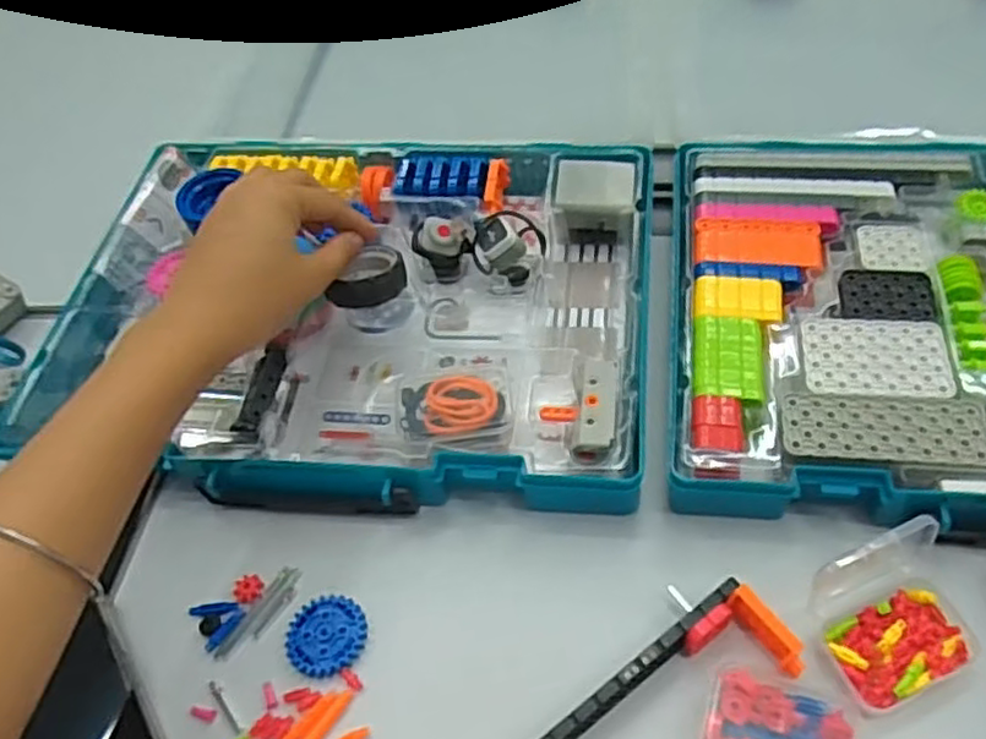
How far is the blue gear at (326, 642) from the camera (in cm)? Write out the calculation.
Opposite edges: (326, 594), (326, 678)
True size ≈ 4.2 cm
Apparent size = 678 - 594 = 84 px
Focal length ≈ 790 px
Depth = focal length × true size / apparent size = 790 × 4.2 / 84 = 39.5 cm
